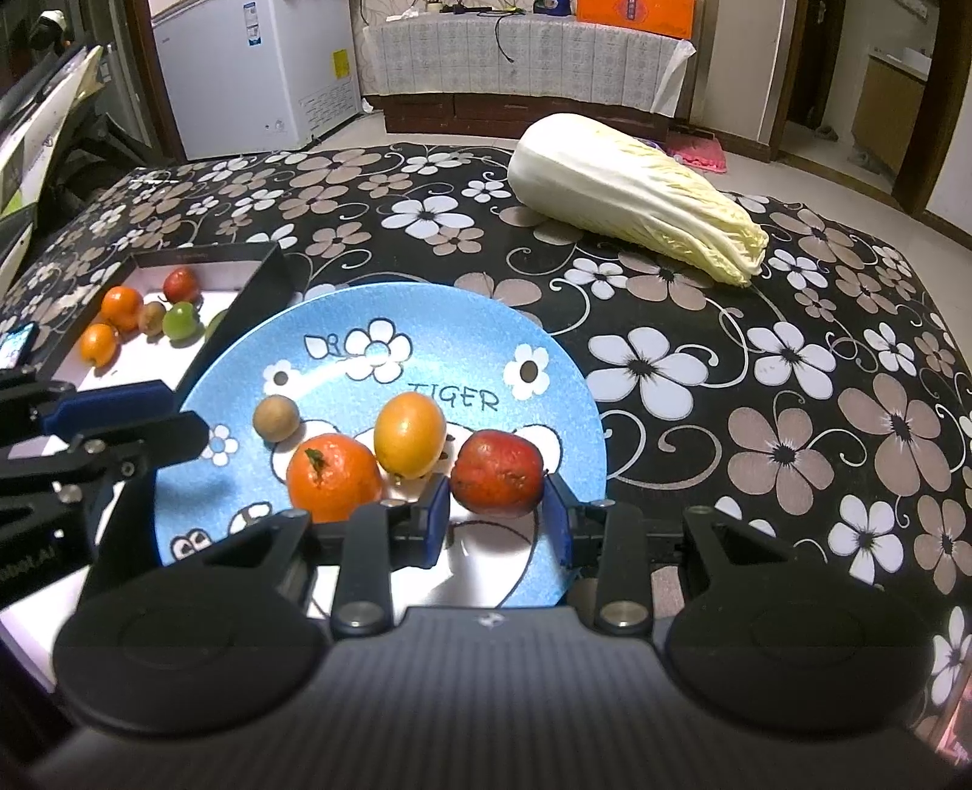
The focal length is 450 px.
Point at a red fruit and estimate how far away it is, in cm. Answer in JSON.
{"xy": [497, 473], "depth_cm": 13.6}
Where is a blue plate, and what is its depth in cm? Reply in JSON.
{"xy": [342, 352], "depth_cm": 24.5}
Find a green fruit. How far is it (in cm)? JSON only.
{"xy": [180, 322], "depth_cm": 25.6}
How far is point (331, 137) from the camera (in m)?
1.751
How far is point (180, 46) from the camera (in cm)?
123.5
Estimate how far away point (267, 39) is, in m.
1.216
